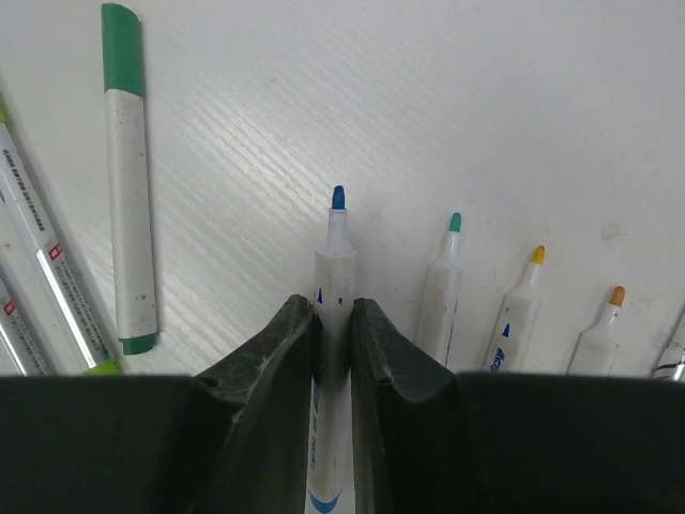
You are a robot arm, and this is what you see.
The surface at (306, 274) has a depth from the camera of 15.7 centimeters.
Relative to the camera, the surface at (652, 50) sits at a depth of 16.0 centimeters.
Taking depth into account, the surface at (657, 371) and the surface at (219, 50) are 20.4 centimeters apart.
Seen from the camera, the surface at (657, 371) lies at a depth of 15.8 centimeters.
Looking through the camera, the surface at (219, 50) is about 15.4 centimeters away.
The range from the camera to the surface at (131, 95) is 14.6 centimeters.
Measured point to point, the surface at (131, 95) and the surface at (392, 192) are 9.9 centimeters apart.
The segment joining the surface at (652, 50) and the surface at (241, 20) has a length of 15.7 centimeters.
